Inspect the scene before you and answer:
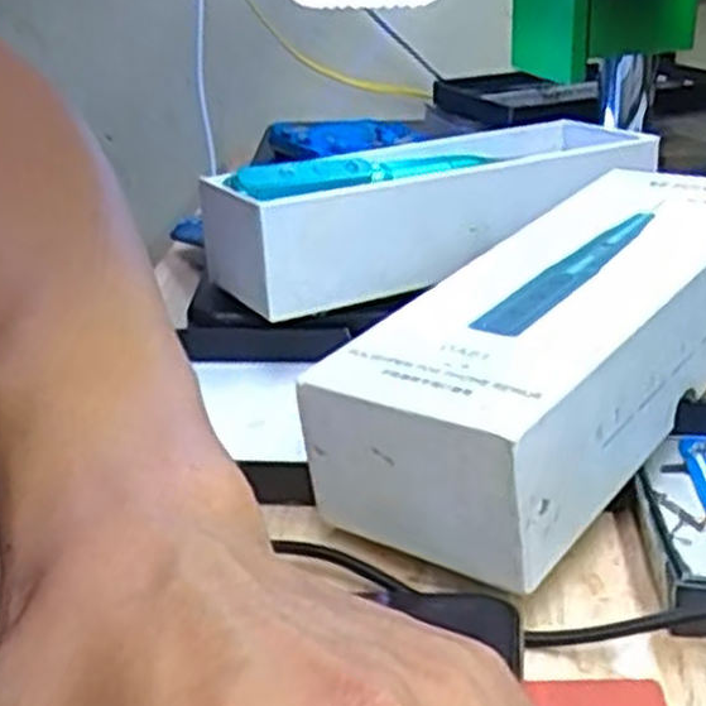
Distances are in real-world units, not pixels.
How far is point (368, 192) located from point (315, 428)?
12.5 cm

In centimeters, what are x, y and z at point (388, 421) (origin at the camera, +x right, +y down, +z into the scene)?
(0.9, 1.7, 25.7)

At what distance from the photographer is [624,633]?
247 mm

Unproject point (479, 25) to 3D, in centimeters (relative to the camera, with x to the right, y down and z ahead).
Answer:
(9.6, -24.7, 74.4)

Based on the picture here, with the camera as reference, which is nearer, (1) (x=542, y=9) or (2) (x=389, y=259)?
(2) (x=389, y=259)

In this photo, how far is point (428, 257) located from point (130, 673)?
0.863 ft

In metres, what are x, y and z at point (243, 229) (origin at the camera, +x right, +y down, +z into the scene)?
(-0.042, -0.048, 0.387)

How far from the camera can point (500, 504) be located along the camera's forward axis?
0.798ft

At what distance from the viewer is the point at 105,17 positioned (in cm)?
83.7

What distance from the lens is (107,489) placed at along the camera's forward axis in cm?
19.7

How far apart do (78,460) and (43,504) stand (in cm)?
1.1

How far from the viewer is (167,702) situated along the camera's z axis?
5.76 inches

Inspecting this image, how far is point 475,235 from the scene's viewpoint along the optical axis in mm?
411

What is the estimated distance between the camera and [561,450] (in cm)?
25.2

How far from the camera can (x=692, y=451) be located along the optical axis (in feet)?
1.07

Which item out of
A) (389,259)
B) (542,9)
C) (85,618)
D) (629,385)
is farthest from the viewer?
(542,9)

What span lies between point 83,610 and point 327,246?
22.4 cm

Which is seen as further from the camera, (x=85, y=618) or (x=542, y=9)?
(x=542, y=9)

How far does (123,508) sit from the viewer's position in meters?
0.19

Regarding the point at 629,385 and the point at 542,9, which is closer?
the point at 629,385

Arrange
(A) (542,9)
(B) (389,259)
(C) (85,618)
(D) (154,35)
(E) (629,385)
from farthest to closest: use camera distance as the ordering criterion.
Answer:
1. (D) (154,35)
2. (A) (542,9)
3. (B) (389,259)
4. (E) (629,385)
5. (C) (85,618)

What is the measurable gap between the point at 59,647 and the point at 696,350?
0.720 ft

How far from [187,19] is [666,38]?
45.7 cm
